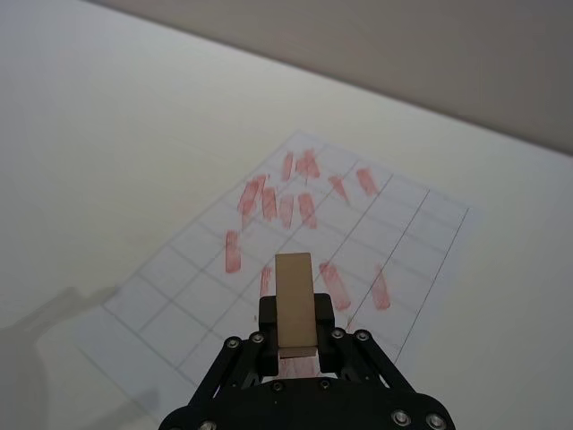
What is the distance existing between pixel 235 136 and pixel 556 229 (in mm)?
318

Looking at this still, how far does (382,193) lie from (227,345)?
9.03 inches

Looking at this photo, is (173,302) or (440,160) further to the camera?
(440,160)

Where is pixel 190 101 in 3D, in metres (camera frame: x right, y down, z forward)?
(-0.114, -0.135, 0.418)

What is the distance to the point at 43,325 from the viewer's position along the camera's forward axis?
257 mm

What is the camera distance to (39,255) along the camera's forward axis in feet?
0.961

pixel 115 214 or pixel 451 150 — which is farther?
pixel 451 150

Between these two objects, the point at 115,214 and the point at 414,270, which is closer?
the point at 414,270

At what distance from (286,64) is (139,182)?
0.862 feet

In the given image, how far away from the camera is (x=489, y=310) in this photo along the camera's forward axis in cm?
26.4

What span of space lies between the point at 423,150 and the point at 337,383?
1.018 feet

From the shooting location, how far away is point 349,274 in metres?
0.281

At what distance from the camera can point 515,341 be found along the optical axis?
0.249m

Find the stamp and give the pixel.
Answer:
(295, 301)

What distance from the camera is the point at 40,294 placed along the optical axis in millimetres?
271

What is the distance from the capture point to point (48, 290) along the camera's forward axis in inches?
10.76

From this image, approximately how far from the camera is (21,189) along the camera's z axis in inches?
13.27

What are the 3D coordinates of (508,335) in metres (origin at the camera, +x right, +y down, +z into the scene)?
(0.160, 0.087, 0.252)
